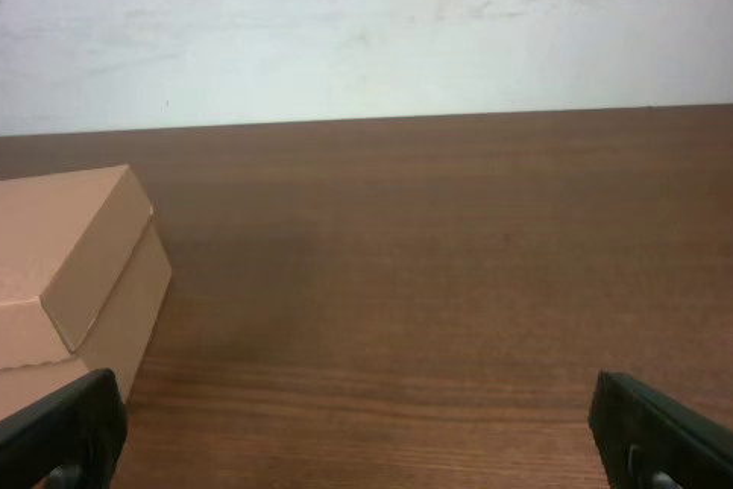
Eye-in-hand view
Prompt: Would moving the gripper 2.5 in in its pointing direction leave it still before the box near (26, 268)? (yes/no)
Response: Yes

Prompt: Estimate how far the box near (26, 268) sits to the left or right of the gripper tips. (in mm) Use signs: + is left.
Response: +172

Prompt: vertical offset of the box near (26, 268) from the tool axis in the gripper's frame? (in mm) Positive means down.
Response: +57

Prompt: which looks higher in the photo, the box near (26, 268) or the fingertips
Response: The box near (26, 268)

